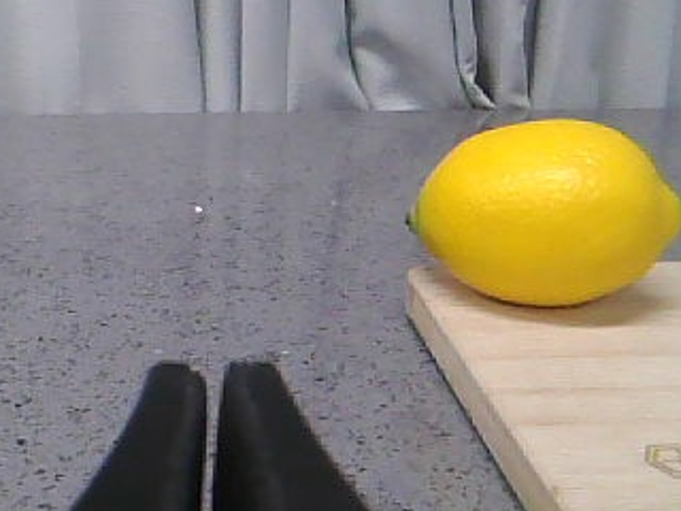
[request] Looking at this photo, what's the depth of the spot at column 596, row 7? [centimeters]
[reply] Depth: 75.6 cm.
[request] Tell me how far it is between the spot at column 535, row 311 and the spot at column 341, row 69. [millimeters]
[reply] I'd say 370 mm.
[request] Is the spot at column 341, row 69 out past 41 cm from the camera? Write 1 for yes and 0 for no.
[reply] 1
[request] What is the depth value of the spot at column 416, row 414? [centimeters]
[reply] Roughly 35.8 cm.
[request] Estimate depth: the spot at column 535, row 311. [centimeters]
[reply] It's about 39.3 cm away.
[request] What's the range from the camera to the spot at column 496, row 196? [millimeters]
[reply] 367 mm.
